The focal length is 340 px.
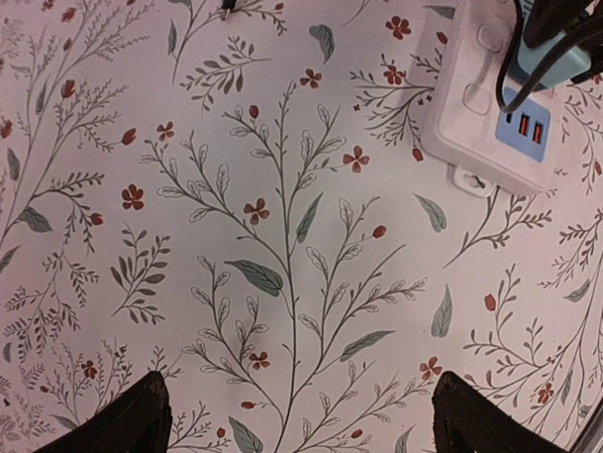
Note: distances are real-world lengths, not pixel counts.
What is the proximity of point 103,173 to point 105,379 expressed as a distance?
0.14m

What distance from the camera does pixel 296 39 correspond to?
18.4cm

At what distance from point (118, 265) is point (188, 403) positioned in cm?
10.0

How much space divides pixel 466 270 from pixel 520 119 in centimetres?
9.2

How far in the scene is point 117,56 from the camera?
0.19 m

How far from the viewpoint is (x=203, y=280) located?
188 millimetres

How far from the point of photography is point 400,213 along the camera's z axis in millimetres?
183

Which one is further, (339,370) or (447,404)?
(339,370)

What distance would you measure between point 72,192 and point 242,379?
6.49 inches

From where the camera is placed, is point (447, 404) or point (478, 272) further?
point (478, 272)

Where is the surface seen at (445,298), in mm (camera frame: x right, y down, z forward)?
(84, 42, 183)

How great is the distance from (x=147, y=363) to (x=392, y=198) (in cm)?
18.3

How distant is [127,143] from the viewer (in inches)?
7.46

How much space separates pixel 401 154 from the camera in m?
0.18

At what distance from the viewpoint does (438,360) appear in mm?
183

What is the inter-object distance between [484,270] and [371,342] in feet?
0.26

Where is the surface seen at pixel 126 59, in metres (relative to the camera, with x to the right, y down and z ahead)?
(-0.119, -0.113, 0.189)

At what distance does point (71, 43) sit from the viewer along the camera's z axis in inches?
7.52

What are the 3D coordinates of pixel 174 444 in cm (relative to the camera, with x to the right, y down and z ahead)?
(-8.8, 15.2, 19.1)

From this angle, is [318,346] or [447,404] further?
[318,346]

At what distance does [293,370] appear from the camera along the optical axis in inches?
7.35
